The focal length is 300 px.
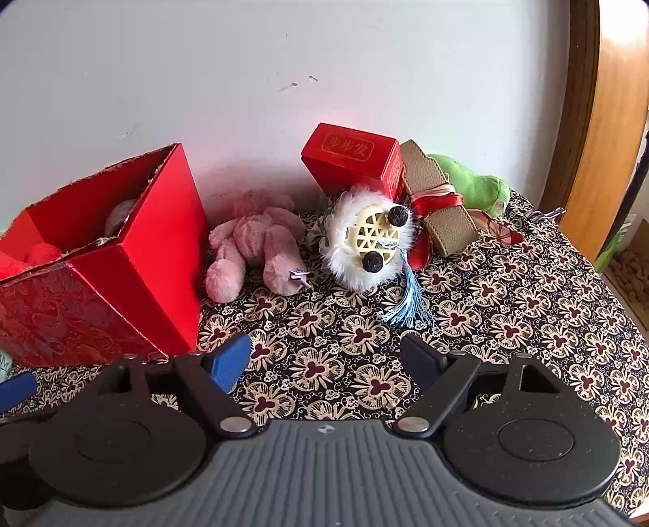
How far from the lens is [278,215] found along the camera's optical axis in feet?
1.06

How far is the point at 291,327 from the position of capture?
26.9 centimetres

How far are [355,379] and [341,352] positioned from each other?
0.03 metres

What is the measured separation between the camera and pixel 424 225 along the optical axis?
12.01 inches

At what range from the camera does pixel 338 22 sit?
0.25 metres

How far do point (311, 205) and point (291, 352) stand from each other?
0.21 m

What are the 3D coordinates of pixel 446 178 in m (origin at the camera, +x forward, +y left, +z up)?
(0.299, -0.138, 0.102)

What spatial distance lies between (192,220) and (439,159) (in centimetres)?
29.6

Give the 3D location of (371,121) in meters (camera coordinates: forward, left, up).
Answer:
(0.334, -0.061, 0.185)

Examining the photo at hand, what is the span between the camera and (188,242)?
0.951 ft

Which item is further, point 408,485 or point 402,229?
point 402,229

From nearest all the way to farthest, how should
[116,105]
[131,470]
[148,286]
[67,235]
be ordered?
[131,470] → [148,286] → [116,105] → [67,235]

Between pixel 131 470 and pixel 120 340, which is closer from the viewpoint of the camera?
pixel 131 470

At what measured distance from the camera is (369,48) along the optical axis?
27.2 centimetres

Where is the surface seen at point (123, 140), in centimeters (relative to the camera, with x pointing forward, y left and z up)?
(28.2, 24.1, 15.9)

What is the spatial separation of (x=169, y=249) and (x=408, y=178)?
24.4cm

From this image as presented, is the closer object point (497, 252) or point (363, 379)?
point (363, 379)

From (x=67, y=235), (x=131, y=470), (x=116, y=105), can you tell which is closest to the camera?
(x=131, y=470)

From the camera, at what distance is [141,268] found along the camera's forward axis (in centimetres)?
18.6

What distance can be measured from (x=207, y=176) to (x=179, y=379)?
31.7cm

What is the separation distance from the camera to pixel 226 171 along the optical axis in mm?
340

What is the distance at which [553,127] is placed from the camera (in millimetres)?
370

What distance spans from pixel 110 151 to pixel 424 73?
1.328 feet
